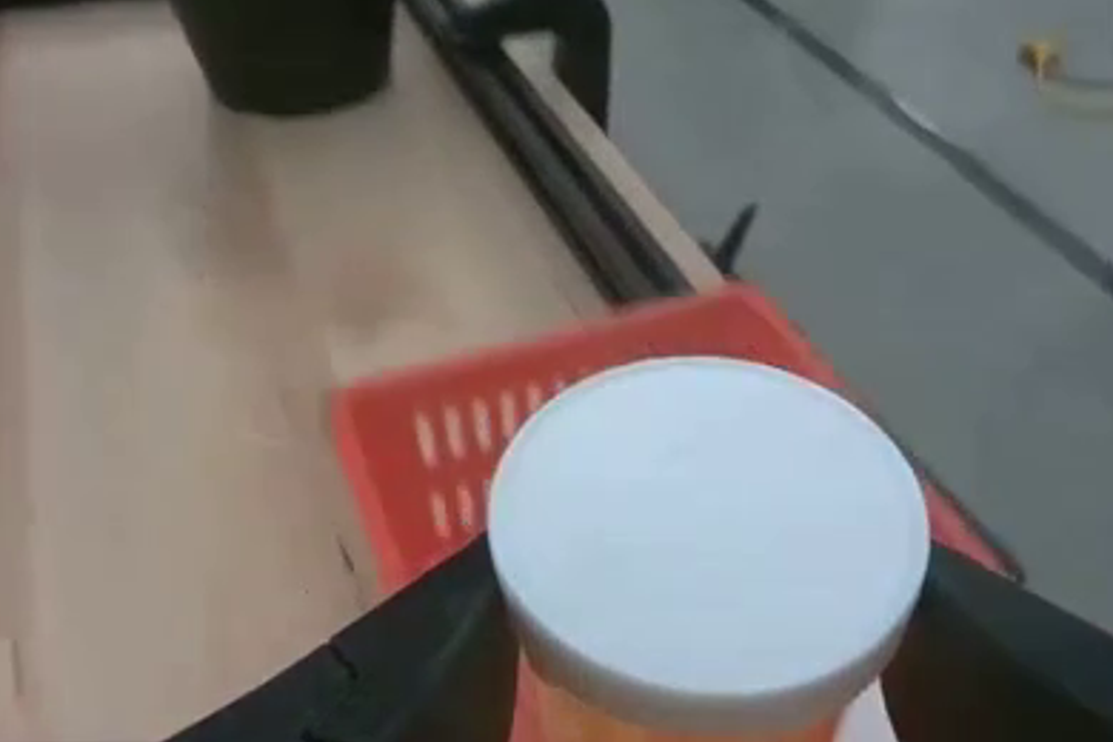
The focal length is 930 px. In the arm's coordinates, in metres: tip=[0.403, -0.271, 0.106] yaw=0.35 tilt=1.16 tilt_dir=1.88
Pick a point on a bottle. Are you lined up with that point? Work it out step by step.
Bottle: at (709, 586)
Spot straight below the gripper: (697, 563)
Offset right in the image ≈ -0.002 m
Offset up in the image ≈ -0.013 m
Image right, in the arm's axes = (cos(yaw), sin(yaw)) = (cos(0.35), sin(0.35)) = (0.939, 0.343)
Image up, in the arm's axes = (-sin(yaw), cos(yaw)) = (-0.343, 0.939)
Move = offset right × image right + offset up × image up = -0.002 × (0.939, 0.343) + (-0.013) × (-0.343, 0.939) = (0.003, -0.013) m
New position = tip + move = (0.403, -0.271) + (0.003, -0.013) = (0.406, -0.284) m
Distance to move = √(0.003² + (-0.013)²) = 0.013 m
Lined up (within 0.02 m)? 0.013 < 0.02, so yes
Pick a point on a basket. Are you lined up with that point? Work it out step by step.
Basket: at (440, 443)
Spot straight below the gripper: (697, 563)
Offset right in the image ≈ -0.044 m
Offset up in the image ≈ 0.090 m
Image right, in the arm's axes = (cos(yaw), sin(yaw)) = (cos(0.35), sin(0.35)) = (0.939, 0.343)
Image up, in the arm's axes = (-sin(yaw), cos(yaw)) = (-0.343, 0.939)
Move = offset right × image right + offset up × image up = -0.044 × (0.939, 0.343) + 0.090 × (-0.343, 0.939) = (-0.072, 0.069) m
New position = tip + move = (0.403, -0.271) + (-0.072, 0.069) = (0.331, -0.202) m
Distance to move = √((-0.072)² + 0.069²) = 0.100 m
Lined up (within 0.02 m)? 0.100 ≥ 0.02, so no
